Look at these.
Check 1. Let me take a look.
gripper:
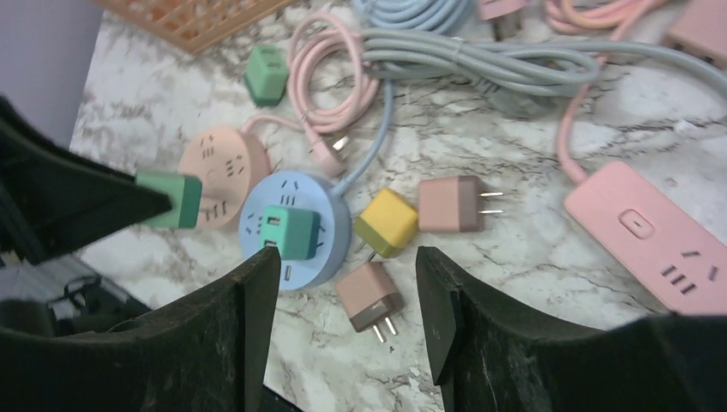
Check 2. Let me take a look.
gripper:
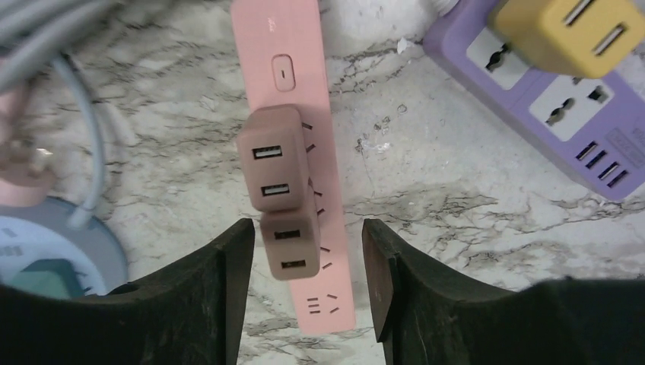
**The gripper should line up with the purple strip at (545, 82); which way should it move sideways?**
right

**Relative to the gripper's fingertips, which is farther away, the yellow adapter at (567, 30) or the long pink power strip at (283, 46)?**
the yellow adapter

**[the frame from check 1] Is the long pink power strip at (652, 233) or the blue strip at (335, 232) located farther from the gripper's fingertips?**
the long pink power strip

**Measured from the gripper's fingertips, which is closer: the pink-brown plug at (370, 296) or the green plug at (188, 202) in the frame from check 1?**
the pink-brown plug

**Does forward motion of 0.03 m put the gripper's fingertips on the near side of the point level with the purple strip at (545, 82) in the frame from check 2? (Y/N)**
Y

